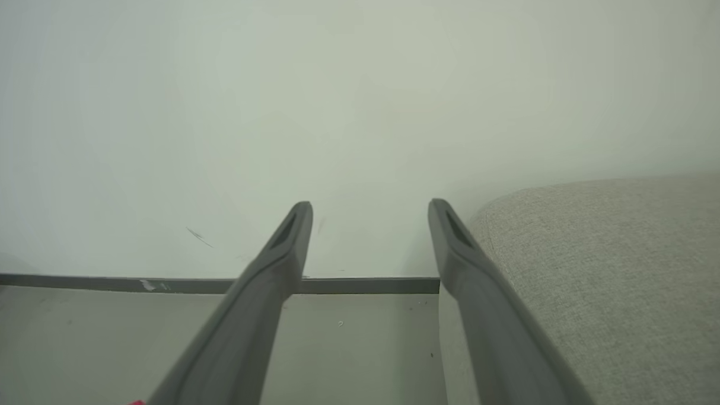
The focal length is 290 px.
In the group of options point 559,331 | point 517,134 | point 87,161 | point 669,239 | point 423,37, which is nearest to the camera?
point 559,331

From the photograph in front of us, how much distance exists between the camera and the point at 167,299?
2.164 feet

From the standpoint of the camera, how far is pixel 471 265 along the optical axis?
0.079 m

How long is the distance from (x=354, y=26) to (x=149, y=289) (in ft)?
2.381

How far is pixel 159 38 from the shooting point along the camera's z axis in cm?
35.4

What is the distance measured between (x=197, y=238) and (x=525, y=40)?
2.008ft

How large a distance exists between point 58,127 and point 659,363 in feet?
2.427

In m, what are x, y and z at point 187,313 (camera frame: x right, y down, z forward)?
(-0.371, 0.240, 0.620)

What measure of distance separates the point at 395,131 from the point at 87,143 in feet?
1.645

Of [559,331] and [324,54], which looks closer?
[559,331]

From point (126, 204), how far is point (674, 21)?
0.827m

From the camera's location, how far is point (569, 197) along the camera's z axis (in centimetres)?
26.7

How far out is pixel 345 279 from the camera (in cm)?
59.0

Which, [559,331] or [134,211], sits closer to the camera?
[559,331]

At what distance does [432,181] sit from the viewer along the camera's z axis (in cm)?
43.8

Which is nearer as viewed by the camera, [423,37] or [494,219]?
[494,219]

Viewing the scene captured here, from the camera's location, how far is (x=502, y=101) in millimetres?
360

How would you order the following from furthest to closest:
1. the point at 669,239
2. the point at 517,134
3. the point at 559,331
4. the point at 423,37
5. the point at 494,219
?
1. the point at 517,134
2. the point at 423,37
3. the point at 494,219
4. the point at 669,239
5. the point at 559,331

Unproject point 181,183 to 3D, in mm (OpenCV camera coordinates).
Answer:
(-304, -32, 489)

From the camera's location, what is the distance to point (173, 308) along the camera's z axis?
638mm

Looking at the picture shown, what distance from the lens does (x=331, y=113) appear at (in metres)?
0.391

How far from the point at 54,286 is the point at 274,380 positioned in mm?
701

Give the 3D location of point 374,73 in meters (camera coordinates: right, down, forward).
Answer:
(0.018, -0.158, 0.356)
